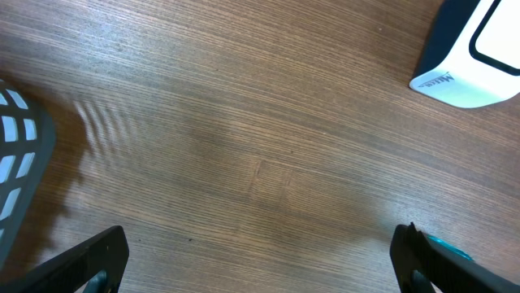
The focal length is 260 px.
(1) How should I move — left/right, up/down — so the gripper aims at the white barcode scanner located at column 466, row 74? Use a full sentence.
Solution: Before approaching the white barcode scanner located at column 466, row 74, the arm must first move 19.6 centimetres to the right and 2.5 centimetres up.
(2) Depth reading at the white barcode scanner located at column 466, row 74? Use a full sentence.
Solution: The white barcode scanner located at column 466, row 74 sits 24.6 centimetres from the camera.
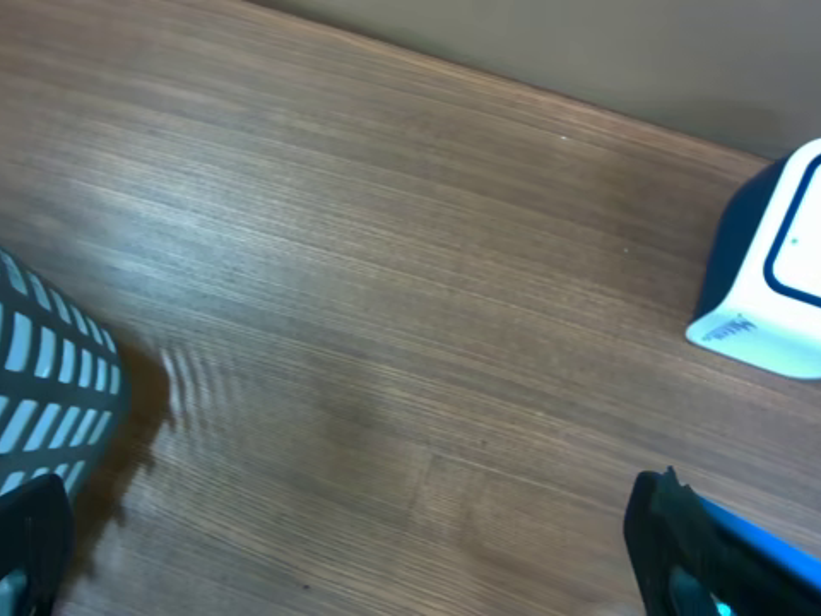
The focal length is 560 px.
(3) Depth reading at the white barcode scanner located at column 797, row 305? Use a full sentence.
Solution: The white barcode scanner located at column 797, row 305 sits 31.1 centimetres from the camera.
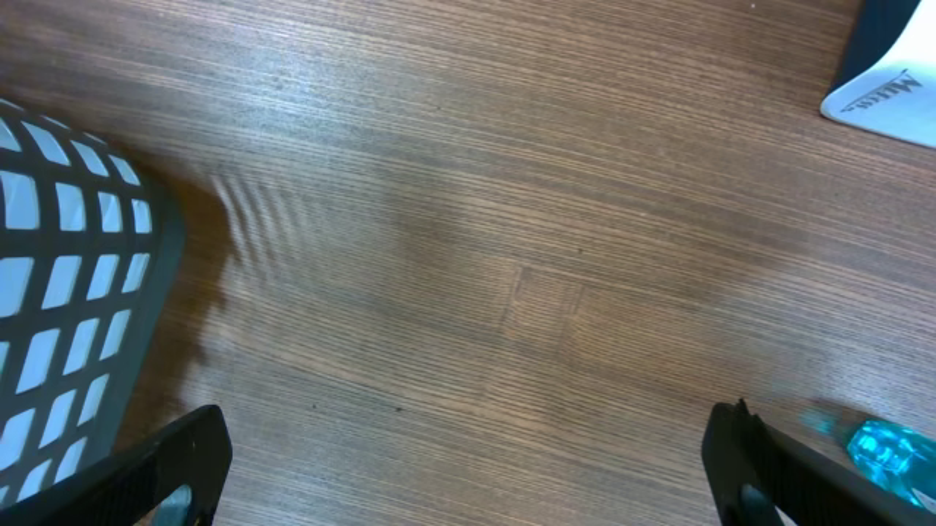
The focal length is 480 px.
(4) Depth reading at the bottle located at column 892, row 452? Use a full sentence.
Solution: The bottle located at column 892, row 452 sits 24.7 centimetres from the camera.
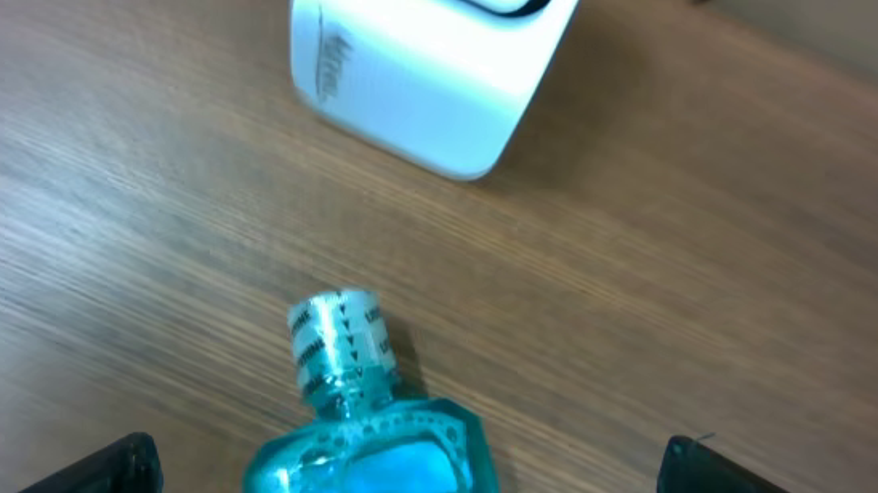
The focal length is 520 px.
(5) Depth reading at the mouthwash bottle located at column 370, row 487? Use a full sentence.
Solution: The mouthwash bottle located at column 370, row 487 sits 14.7 centimetres from the camera.
